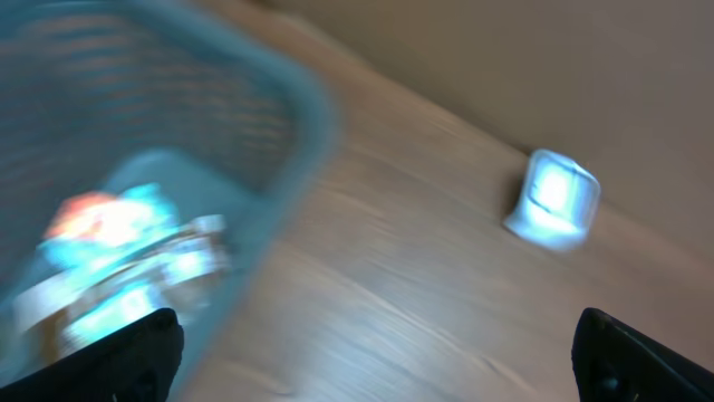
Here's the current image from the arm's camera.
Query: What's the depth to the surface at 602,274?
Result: ~62.5 centimeters
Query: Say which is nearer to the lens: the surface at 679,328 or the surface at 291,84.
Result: The surface at 291,84
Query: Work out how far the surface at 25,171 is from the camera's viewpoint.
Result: ~35.7 centimeters
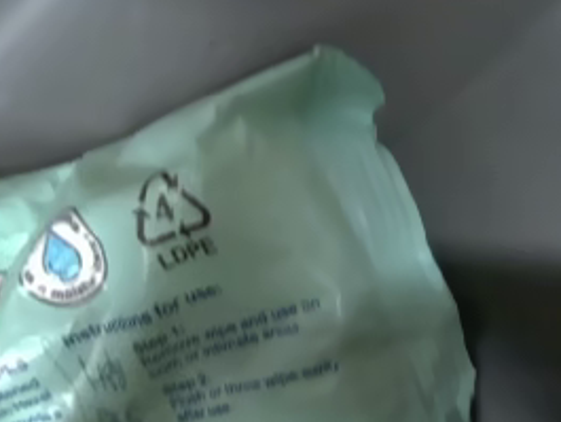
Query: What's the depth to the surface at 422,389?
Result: ~8.7 centimeters
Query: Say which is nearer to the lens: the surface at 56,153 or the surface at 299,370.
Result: The surface at 299,370
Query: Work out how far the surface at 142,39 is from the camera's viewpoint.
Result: ~10.8 centimeters
